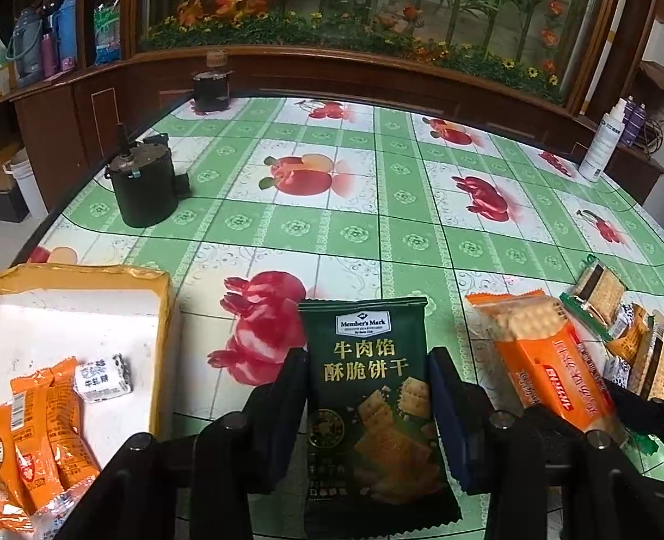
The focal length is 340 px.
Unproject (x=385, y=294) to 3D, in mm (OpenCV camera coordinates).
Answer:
(38, 18, 234)

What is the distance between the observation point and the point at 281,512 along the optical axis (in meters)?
0.131

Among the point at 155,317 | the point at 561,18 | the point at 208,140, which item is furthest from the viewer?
the point at 561,18

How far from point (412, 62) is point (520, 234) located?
978mm

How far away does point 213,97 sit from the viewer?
0.435 m

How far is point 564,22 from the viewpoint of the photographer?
2.664 feet

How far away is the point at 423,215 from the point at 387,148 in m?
0.140

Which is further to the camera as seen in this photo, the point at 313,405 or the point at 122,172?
the point at 122,172

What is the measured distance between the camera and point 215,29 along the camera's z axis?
911mm

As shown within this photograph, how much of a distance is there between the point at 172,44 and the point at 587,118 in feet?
5.827

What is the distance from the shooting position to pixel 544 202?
366 millimetres

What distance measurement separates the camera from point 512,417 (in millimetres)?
71

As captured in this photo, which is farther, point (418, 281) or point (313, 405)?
point (418, 281)

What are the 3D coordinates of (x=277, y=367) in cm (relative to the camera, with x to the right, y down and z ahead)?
(-3.3, 5.6, 18.8)

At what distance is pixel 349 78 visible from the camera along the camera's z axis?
1.025m

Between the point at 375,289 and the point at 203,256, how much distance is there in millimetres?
132

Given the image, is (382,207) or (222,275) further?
(382,207)

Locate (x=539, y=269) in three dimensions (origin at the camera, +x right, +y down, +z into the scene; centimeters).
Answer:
(19.4, -0.1, 27.2)

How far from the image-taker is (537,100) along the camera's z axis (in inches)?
39.65

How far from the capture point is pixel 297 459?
15.1 cm

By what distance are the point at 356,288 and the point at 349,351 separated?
0.117 meters

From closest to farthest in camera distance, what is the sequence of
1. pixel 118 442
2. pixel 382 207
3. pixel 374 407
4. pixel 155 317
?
pixel 374 407
pixel 118 442
pixel 155 317
pixel 382 207

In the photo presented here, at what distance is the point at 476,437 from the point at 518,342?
94mm
